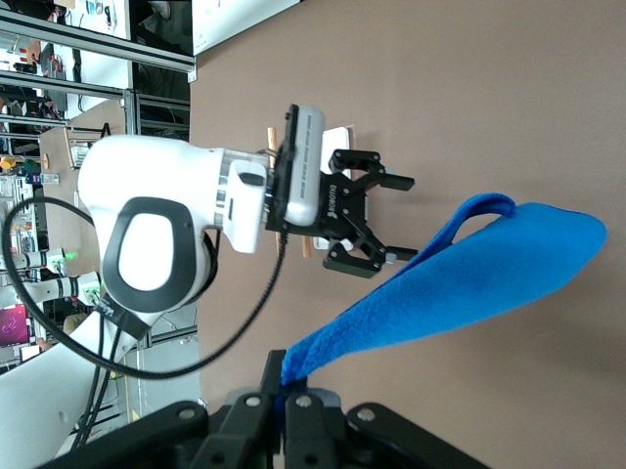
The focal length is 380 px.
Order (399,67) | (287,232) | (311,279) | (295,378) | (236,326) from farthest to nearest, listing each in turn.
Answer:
1. (236,326)
2. (311,279)
3. (399,67)
4. (287,232)
5. (295,378)

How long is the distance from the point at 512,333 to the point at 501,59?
386 mm

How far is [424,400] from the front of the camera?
653 mm

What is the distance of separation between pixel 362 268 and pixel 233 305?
29.15 inches

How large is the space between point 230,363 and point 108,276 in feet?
2.85

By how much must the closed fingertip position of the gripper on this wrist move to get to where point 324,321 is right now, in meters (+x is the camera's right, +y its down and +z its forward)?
(0.030, 0.127, 0.657)

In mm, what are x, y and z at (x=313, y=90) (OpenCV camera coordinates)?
(-4, -304, 786)

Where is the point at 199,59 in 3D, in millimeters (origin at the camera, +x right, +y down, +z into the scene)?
(-349, -531, 1127)

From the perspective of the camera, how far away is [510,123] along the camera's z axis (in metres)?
0.52

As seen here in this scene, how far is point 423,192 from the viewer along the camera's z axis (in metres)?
0.62

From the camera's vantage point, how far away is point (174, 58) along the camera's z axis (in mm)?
1107

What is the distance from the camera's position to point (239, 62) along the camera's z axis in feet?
3.19

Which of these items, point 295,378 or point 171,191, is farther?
point 171,191

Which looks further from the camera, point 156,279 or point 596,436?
point 596,436

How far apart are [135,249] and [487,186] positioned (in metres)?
0.47

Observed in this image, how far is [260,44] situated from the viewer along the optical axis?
90.2 cm

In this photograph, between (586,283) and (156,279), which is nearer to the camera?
(156,279)

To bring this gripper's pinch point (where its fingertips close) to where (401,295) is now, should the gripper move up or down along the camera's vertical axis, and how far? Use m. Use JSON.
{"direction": "up", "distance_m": 0.034}

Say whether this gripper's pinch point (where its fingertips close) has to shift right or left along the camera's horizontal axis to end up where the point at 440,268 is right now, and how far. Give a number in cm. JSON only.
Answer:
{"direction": "right", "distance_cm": 7.1}

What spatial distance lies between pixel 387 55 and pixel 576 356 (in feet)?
1.77

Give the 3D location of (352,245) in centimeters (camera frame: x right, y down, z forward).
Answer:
(4.3, 1.1, 44.1)

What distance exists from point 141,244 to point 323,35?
604 millimetres

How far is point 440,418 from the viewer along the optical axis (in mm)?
633

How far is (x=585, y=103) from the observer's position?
454mm

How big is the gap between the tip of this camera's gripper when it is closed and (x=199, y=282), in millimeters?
234

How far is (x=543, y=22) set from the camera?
0.48 meters

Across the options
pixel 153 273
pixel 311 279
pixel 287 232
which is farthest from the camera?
pixel 311 279
